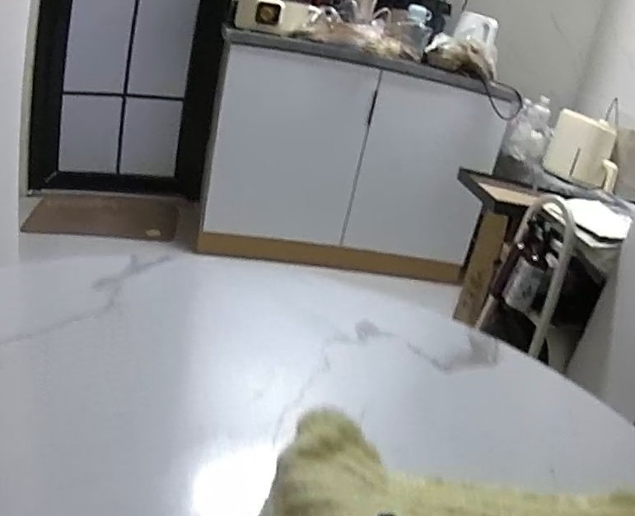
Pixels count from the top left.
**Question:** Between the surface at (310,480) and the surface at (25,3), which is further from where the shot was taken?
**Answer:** Between the surface at (25,3) and the surface at (310,480), the greater distance from the camera belongs to the surface at (25,3).

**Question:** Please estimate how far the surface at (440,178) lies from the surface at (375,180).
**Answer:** The direct distance between the surface at (440,178) and the surface at (375,180) works out to 0.23m.

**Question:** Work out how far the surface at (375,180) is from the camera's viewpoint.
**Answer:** Looking through the camera, the surface at (375,180) is about 2.11m away.

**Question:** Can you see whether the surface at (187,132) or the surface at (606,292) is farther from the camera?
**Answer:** Of the surface at (187,132) and the surface at (606,292), the one sitting further away is the surface at (187,132).

